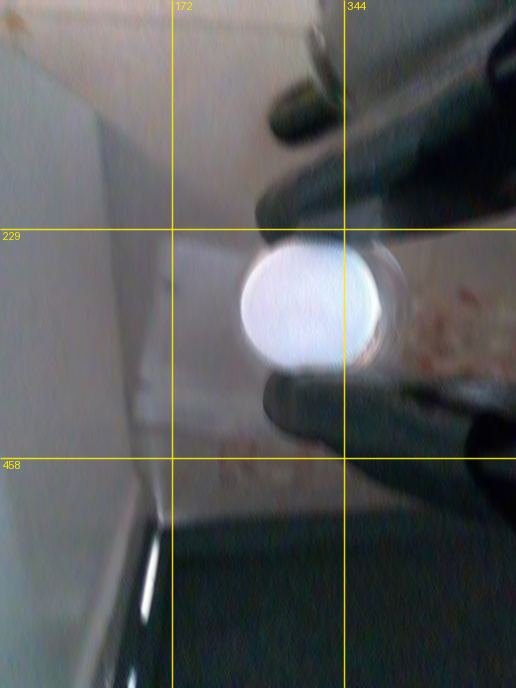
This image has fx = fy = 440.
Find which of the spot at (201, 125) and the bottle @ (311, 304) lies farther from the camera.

The spot at (201, 125).

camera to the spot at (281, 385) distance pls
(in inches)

3.7 in.

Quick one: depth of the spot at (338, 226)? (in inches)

3.3 in.

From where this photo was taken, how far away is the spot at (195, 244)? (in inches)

24.6 in.

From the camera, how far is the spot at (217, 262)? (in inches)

25.1 in.

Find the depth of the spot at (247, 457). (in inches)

30.7 in.

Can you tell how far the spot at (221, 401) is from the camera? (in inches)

28.5 in.

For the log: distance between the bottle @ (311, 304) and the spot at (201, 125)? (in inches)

22.2 in.

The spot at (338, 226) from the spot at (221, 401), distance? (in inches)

25.9 in.

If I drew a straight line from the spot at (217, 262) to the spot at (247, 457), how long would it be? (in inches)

14.0 in.

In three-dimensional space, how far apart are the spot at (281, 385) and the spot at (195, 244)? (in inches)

22.0 in.

